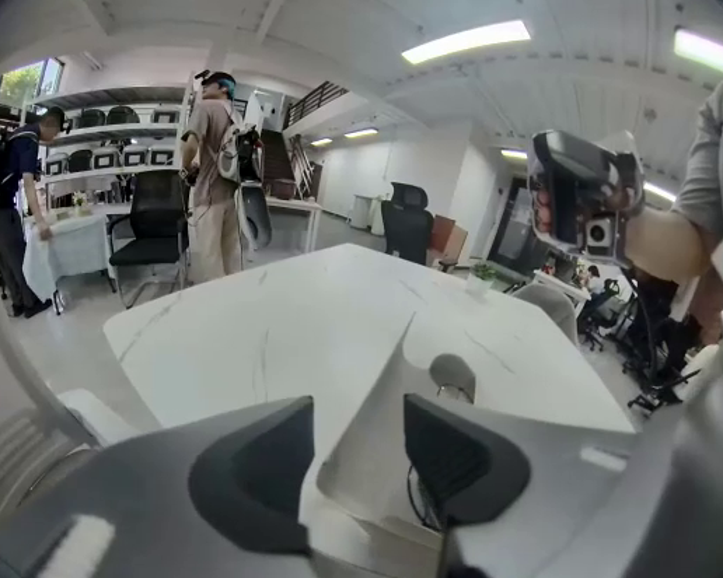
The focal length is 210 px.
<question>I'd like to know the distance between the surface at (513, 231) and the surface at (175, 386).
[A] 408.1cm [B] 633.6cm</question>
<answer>[B]</answer>
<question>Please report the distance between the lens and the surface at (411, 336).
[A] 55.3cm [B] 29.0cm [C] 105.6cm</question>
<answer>[B]</answer>
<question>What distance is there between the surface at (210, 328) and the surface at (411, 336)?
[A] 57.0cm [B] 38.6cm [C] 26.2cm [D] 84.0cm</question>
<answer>[C]</answer>
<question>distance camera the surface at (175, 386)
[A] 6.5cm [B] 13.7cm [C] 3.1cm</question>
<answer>[B]</answer>
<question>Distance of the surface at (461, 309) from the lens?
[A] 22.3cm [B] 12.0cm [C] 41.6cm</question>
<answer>[C]</answer>
